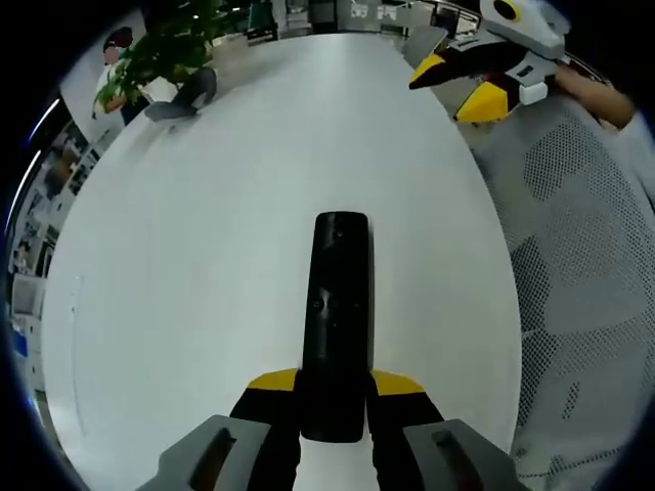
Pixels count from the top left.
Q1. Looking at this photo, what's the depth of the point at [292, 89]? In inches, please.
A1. Roughly 11.2 inches from the viewpoint.

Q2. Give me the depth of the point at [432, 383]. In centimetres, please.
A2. Maybe 12.2 centimetres.

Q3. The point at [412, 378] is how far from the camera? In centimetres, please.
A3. Approximately 12.4 centimetres.

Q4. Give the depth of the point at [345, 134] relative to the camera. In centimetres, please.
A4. Approximately 21.6 centimetres.

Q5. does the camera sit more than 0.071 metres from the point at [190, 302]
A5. yes

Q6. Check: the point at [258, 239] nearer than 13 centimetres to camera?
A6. no

